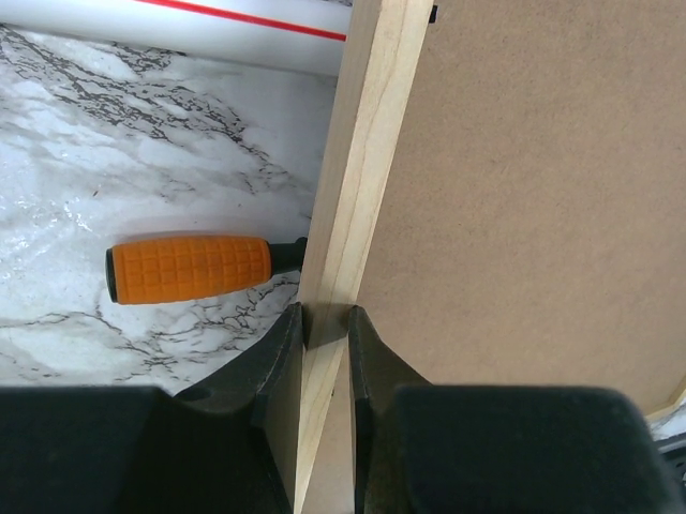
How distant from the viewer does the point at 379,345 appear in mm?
105

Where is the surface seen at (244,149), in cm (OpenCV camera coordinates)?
(-4.4, -4.9, 18.0)

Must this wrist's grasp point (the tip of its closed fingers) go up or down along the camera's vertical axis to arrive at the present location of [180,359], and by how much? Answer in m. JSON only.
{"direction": "down", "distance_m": 0.029}

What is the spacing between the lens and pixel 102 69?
150 millimetres

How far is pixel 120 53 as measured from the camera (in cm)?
15.1

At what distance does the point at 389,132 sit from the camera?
122mm

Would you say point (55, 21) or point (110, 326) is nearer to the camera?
point (55, 21)

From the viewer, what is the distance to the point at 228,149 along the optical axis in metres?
0.178

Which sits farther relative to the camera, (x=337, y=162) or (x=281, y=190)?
(x=281, y=190)

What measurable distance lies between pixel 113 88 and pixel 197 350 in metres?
0.122

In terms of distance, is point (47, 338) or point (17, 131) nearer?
point (17, 131)

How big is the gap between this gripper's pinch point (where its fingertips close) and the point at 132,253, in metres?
0.079

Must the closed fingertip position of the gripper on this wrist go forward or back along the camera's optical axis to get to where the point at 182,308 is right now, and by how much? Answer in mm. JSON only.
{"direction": "forward", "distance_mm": 49}

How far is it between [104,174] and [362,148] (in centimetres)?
10.8

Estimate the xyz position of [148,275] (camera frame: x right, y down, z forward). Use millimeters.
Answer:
(-76, 5, 161)

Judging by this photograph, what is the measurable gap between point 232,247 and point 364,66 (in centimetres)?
9.6

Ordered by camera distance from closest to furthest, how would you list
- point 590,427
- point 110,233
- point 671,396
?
point 590,427 → point 110,233 → point 671,396

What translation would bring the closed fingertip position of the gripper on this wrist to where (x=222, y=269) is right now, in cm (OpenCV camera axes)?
(-4.5, -1.6, 2.4)

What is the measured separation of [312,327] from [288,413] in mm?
53

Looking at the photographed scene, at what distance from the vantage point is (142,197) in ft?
0.564

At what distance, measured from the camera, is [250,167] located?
0.605 ft

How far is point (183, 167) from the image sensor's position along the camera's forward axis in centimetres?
17.4

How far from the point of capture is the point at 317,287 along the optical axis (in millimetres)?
140

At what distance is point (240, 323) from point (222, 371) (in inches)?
5.01

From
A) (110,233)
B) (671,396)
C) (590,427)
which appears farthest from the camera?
(671,396)

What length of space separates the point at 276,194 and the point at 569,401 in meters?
0.173

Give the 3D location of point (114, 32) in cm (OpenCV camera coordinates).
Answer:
(-7.4, -7.3, 13.2)
